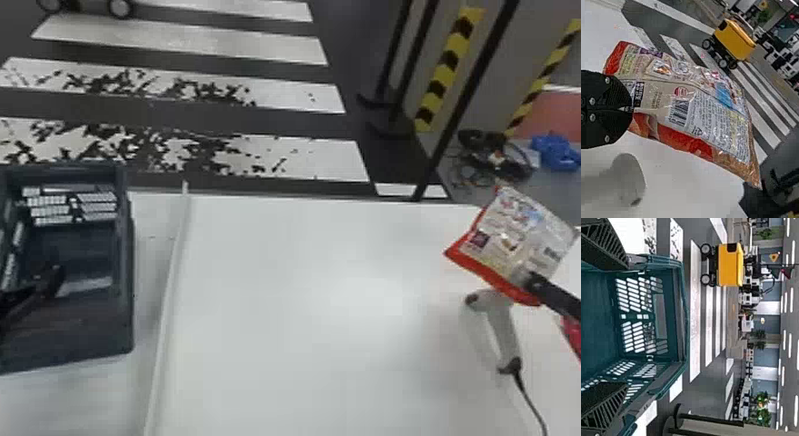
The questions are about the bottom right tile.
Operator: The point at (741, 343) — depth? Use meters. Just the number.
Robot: 7.82
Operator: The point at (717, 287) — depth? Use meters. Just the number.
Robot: 4.88
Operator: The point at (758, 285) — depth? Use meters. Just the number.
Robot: 9.19
